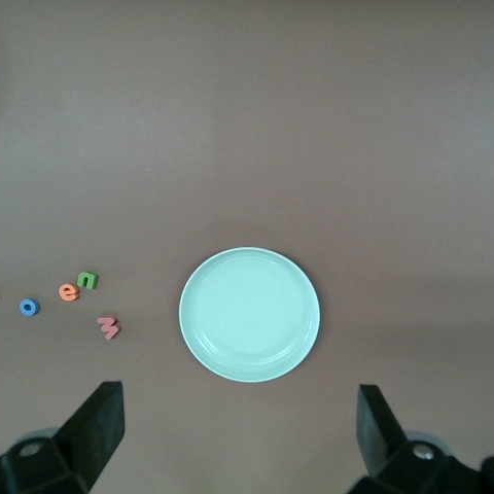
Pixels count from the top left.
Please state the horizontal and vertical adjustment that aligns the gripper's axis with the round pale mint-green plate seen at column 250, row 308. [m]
left: 0.014 meters, down: 0.075 meters

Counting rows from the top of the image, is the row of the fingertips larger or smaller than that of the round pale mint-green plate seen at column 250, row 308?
larger

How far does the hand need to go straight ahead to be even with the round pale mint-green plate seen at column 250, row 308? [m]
about 0.410 meters

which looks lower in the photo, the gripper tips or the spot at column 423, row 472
the spot at column 423, row 472

